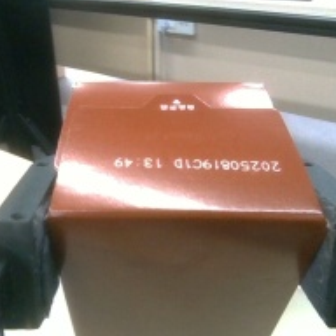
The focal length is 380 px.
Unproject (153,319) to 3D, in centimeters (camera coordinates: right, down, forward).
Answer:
(-0.4, 3.8, 9.7)

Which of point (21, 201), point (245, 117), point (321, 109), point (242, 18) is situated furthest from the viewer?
point (321, 109)

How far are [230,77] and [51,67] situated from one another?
726mm

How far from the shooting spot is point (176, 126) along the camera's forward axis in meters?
0.092

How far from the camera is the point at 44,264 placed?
75 millimetres

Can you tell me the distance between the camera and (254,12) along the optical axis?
96.8 centimetres

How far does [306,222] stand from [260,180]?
0.040 feet

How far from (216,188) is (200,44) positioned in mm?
1586

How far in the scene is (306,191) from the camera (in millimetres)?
80

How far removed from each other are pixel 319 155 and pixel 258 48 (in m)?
0.735

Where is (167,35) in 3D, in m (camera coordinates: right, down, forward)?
(-0.006, -0.567, 1.615)

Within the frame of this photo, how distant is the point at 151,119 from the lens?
93 mm

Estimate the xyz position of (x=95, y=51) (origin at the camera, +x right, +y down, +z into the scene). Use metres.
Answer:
(-0.357, -0.570, 1.819)

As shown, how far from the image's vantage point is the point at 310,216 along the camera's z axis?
0.076m

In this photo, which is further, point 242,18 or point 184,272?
point 242,18

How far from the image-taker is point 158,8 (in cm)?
107.7

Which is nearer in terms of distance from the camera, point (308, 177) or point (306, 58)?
point (308, 177)

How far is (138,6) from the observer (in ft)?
3.601

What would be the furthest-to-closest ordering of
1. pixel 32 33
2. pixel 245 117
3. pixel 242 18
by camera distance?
pixel 32 33
pixel 242 18
pixel 245 117

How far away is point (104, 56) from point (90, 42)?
99 mm

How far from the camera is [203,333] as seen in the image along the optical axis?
10.6cm

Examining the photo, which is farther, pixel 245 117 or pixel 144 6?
pixel 144 6

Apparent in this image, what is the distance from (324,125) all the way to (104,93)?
2.314 m
